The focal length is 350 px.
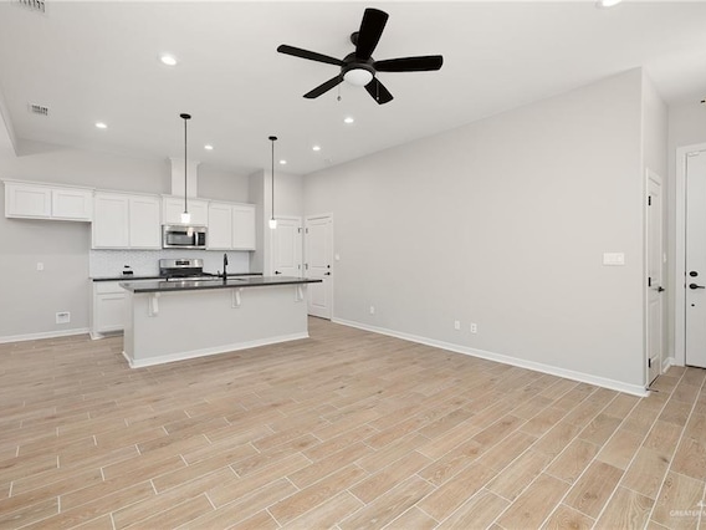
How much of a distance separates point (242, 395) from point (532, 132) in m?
4.27

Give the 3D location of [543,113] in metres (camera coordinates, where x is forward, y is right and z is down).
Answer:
(4.00, 2.16, -1.71)

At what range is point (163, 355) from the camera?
4.19 m

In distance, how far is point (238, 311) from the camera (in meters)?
4.82

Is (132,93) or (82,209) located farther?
(82,209)

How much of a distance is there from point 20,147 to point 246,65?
178 inches

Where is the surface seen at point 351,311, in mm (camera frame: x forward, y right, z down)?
(6583, -43, 890)

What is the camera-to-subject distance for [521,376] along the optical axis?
12.6ft

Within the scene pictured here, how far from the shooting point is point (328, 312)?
281 inches

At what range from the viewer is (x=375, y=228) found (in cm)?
603

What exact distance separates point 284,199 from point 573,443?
640 centimetres

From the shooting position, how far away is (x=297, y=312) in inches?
216

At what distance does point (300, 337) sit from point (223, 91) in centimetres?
355

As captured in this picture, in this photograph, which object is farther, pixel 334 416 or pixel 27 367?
pixel 27 367

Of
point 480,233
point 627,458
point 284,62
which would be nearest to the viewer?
point 627,458

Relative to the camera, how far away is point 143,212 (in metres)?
5.93

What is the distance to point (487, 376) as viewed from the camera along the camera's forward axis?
151 inches

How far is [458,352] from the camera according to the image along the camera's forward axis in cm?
476

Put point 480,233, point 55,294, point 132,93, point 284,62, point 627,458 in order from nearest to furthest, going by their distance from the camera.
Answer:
point 627,458 < point 284,62 < point 132,93 < point 480,233 < point 55,294

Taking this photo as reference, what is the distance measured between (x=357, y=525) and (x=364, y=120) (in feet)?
14.1

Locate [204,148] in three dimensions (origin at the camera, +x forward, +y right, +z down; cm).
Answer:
(575, -251, -195)

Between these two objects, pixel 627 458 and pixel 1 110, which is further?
pixel 1 110

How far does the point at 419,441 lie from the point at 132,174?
645 cm
